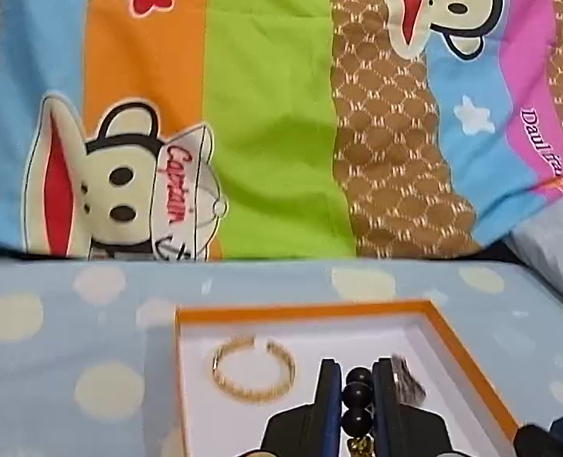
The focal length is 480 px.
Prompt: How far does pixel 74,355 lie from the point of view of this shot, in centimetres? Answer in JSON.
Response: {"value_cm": 32.0}

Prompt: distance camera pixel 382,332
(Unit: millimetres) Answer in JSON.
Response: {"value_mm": 383}

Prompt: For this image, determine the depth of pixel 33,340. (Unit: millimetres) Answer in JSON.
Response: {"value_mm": 324}

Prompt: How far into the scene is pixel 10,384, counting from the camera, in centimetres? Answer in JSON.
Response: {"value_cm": 28.5}

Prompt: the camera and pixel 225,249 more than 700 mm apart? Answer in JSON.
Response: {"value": false}

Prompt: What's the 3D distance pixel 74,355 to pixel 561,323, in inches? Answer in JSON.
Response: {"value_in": 17.6}

